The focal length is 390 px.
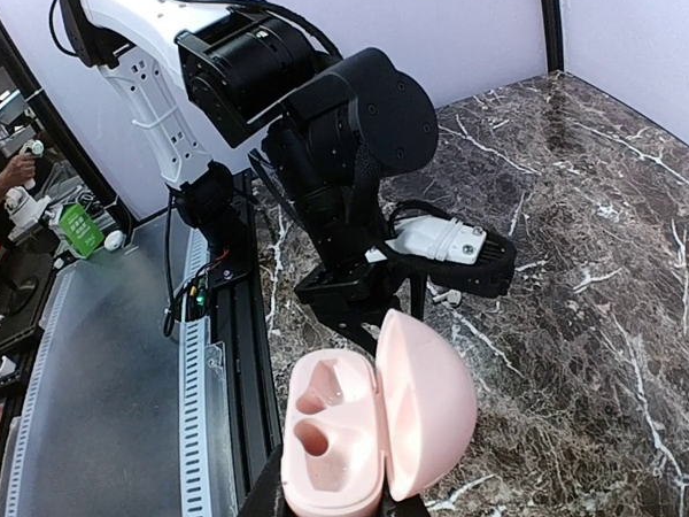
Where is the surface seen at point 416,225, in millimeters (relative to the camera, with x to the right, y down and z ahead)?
(49, -22, 264)

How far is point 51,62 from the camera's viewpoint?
0.51 m

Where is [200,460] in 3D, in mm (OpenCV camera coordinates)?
(-154, 218, 368)

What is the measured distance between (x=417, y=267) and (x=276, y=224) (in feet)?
1.31

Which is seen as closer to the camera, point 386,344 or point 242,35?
point 386,344

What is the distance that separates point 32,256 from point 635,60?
407.6cm

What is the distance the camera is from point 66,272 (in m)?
0.75

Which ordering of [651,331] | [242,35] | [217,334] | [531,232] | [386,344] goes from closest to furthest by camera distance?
[386,344] → [242,35] → [651,331] → [531,232] → [217,334]

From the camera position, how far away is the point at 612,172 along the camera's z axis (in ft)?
1.54

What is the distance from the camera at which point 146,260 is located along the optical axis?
0.66 meters

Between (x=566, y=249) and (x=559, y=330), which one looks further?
(x=566, y=249)

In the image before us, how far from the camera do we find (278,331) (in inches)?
18.23

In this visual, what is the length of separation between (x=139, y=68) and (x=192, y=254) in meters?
0.33

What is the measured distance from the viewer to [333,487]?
68 mm

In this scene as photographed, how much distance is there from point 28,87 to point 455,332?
797 millimetres

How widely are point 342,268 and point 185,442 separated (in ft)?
0.95

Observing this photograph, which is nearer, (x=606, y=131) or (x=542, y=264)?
(x=542, y=264)

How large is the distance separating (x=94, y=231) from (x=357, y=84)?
0.81 m

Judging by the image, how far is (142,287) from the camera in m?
0.61

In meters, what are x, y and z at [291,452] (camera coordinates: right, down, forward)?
(-0.011, 0.039, 0.073)

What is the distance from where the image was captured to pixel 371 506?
0.212ft

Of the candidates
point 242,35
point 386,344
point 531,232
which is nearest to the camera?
point 386,344

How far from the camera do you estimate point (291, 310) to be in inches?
18.89
